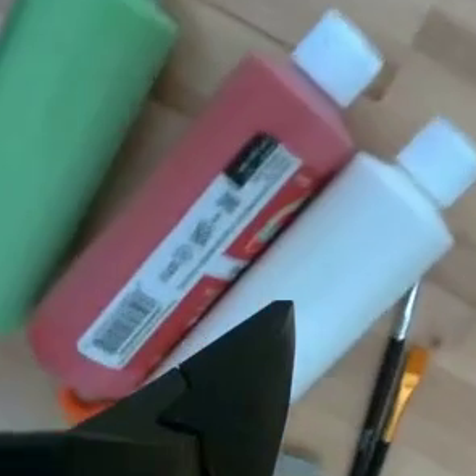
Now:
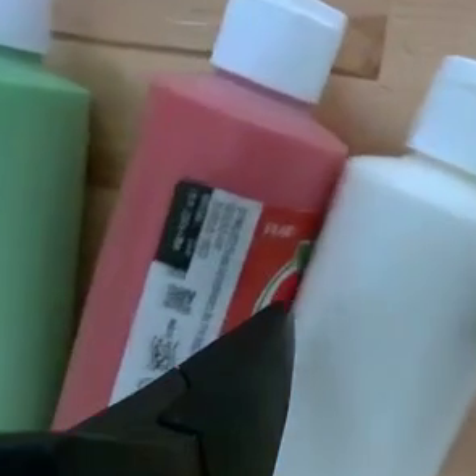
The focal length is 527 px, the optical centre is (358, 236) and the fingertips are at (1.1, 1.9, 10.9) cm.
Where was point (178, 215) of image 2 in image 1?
[250, 150]
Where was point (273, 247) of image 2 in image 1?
[295, 188]
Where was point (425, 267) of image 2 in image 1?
[386, 235]
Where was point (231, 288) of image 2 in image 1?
[262, 206]
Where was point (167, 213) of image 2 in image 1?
[241, 146]
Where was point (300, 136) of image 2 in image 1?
[332, 126]
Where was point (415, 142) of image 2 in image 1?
[401, 159]
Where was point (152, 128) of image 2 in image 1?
[241, 84]
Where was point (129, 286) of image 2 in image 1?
[197, 184]
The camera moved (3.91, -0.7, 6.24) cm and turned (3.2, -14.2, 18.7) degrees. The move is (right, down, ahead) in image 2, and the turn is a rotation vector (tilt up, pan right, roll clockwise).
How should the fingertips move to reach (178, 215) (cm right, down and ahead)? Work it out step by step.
Match in image 1: (250, 150)
Lens distortion: small
Corrected for the turn = (250, 150) rotated by (-3.2, 14.2, -18.7) degrees = (364, 198)
Shift in x = 364 - 178 = 186 px
Pixels from centre = 364 - 358 = 6 px
Depth = (focal length * move right - pixels from centre * move ahead) / shift = (527 * 3.91 - 6 * 6.24) / 186 = (2060.57 - 37.44) / 186 = 2023.13 / 186 = 10.9 cm
Right of the camera = (x - centre x) * depth / focal length = (178 - 358) * 10.9 / 527 = -3.7 cm
Down from the camera = (y - centre y) * depth / focal length = (215 - 236) * 10.9 / 527 = -0.4 cm
From the fingertips = (right, down, depth) - fingertips = (-3.7, -0.4, 10.9) - (1.1, 1.9, 10.9) = (-4.8, -2.3, 0.0) cm
Between the fingers? no
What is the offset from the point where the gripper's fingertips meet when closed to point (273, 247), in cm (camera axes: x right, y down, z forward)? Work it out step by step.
Match in image 1: (295, 188)
Lens distortion: small
Corrected for the turn = (295, 188) rotated by (-3.2, 14.2, -18.7) degrees = (417, 219)
Shift in x = 417 - 273 = 144 px
Pixels from centre = 417 - 358 = 59 px
Depth = (focal length * move right - pixels from centre * move ahead) / shift = (527 * 3.91 - 59 * 6.24) / 144 = (2060.57 - 368.16) / 144 = 1692.41 / 144 = 11.8 cm
Right of the camera = (x - centre x) * depth / focal length = (273 - 358) * 11.8 / 527 = -1.9 cm
Down from the camera = (y - centre y) * depth / focal length = (247 - 236) * 11.8 / 527 = 0.2 cm
From the fingertips = (right, down, depth) - fingertips = (-1.9, 0.2, 11.8) - (1.1, 1.9, 10.9) = (-3.0, -1.7, 0.9) cm
Between the fingers? maybe
